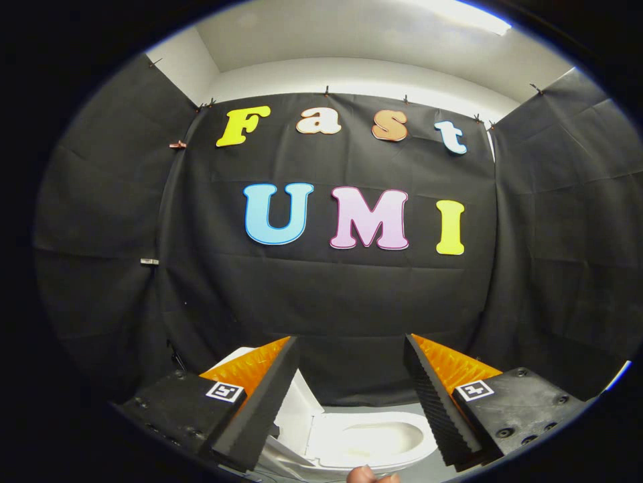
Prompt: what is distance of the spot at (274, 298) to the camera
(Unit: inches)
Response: Maybe 35.2 in.

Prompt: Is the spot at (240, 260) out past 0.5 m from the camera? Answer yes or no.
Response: Yes

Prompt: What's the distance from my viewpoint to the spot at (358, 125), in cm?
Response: It's about 102.3 cm away.

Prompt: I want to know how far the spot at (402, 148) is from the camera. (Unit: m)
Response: Close to 1.010 m.

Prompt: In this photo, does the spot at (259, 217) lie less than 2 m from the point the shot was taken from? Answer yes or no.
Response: Yes

